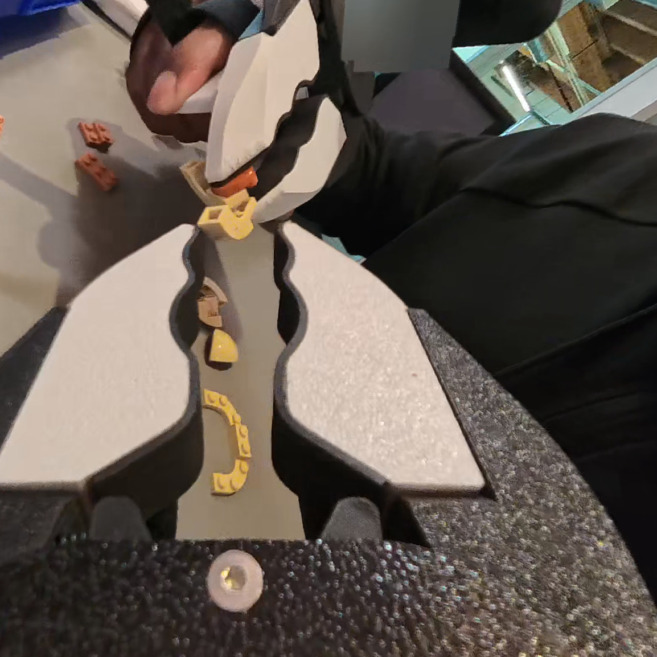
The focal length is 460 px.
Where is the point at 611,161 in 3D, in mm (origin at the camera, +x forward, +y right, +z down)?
(357, 194, -122)

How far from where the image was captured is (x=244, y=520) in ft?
0.706

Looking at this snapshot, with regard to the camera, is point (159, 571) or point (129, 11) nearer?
point (159, 571)

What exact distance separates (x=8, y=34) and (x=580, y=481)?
1.100 ft

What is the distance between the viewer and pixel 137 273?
0.096 metres

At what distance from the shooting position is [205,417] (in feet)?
0.734

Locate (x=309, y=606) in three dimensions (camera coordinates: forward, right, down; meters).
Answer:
(0.052, -0.003, 0.028)

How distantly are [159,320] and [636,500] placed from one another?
0.874 feet

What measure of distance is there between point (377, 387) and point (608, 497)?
242 millimetres

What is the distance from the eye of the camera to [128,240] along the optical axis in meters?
0.235

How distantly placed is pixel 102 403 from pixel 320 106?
161 mm

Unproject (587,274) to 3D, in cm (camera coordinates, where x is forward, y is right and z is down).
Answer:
(32.0, 15.5, -3.7)

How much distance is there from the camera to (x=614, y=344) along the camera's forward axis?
294 mm

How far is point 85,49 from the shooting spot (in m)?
0.288

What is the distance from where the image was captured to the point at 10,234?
0.171 m

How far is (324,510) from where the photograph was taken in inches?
3.08

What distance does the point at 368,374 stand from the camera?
83mm

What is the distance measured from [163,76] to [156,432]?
14.4 cm

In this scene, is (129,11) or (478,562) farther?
(129,11)

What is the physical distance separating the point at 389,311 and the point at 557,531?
4.4 centimetres
